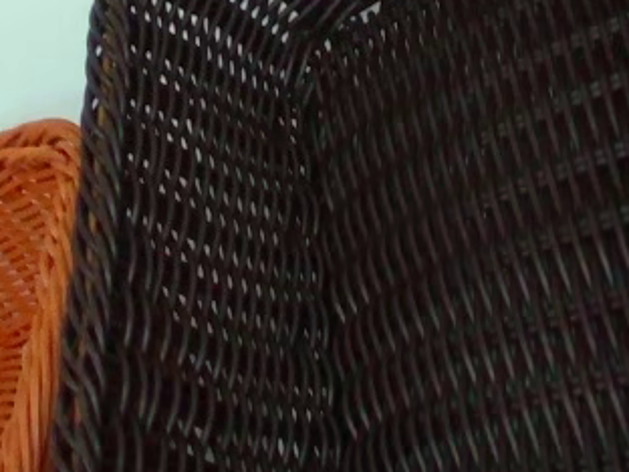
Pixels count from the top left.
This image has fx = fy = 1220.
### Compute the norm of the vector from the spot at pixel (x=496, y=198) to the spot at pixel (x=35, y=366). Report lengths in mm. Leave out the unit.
144

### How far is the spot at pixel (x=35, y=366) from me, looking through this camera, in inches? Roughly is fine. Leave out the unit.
13

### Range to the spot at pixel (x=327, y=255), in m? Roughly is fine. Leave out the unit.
0.41

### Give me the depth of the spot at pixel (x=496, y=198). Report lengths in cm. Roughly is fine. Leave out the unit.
37

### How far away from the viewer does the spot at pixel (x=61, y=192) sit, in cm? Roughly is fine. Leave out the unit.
37

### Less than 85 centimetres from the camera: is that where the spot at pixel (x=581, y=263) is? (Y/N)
Y

